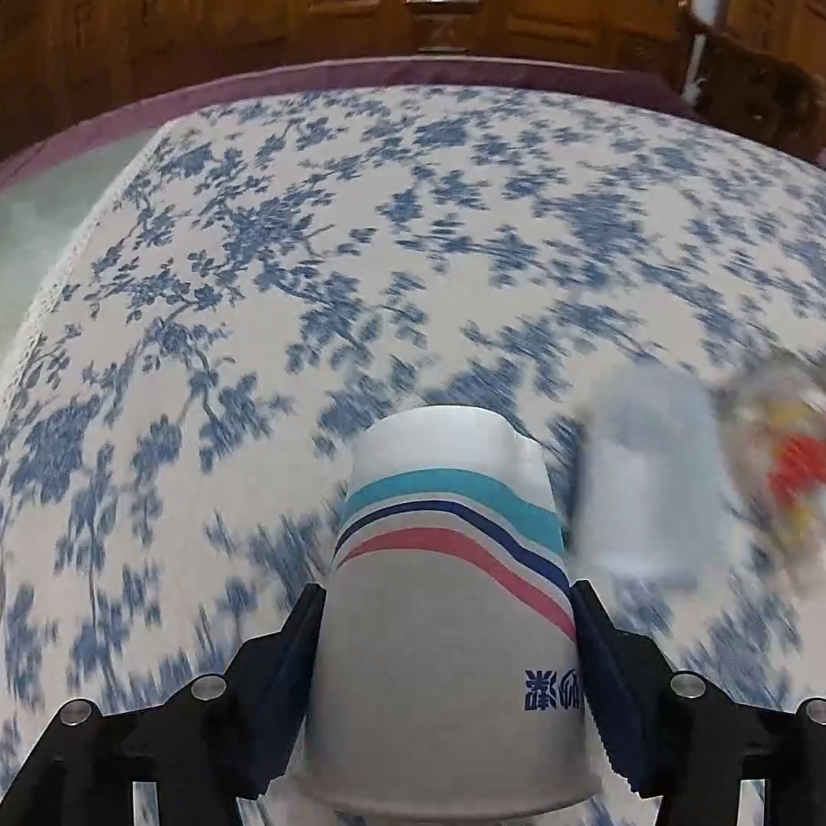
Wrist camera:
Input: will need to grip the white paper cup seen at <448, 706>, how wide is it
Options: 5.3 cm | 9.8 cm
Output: 5.3 cm
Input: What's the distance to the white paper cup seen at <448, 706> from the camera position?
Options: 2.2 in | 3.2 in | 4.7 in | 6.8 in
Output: 3.2 in
